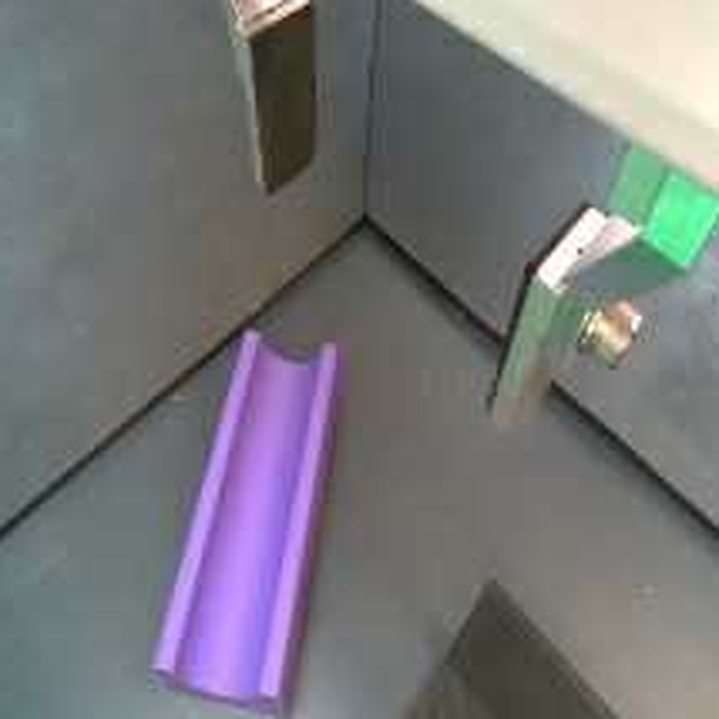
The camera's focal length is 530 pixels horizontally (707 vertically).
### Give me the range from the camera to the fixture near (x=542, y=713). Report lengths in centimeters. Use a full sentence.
The fixture near (x=542, y=713) appears at a camera distance of 23.3 cm.

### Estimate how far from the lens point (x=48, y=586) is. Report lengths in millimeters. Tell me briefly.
The range from the camera to point (x=48, y=586) is 280 mm.

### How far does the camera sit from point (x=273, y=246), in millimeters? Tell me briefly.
The depth of point (x=273, y=246) is 369 mm.

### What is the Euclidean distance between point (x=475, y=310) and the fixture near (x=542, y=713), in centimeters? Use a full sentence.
The vector from point (x=475, y=310) to the fixture near (x=542, y=713) has a length of 19.6 cm.

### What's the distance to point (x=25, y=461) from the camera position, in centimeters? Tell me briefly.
Point (x=25, y=461) has a depth from the camera of 29.2 cm.

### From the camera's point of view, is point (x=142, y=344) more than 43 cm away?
no

